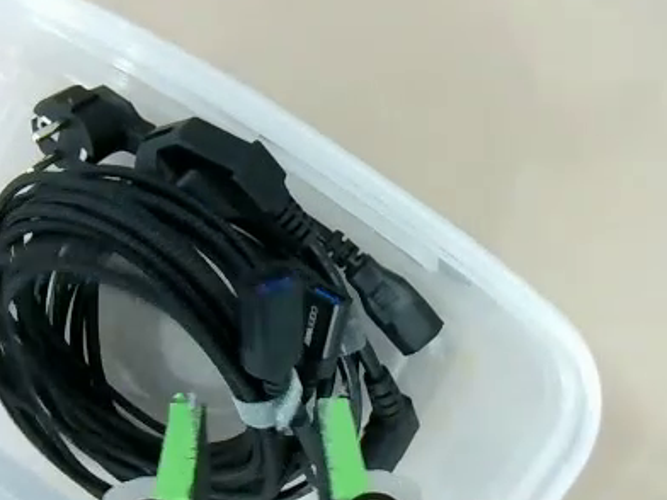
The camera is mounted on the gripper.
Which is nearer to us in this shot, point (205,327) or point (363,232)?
Point (205,327)

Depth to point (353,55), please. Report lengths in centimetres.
Roughly 28.5 cm

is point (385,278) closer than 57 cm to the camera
Yes

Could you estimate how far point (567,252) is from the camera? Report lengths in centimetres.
Roughly 28.7 cm

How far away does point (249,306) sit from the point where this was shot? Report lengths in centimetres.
Roughly 18.7 cm

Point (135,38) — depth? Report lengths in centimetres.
Roughly 18.2 cm

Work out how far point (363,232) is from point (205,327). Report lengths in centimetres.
Roughly 11.3 cm

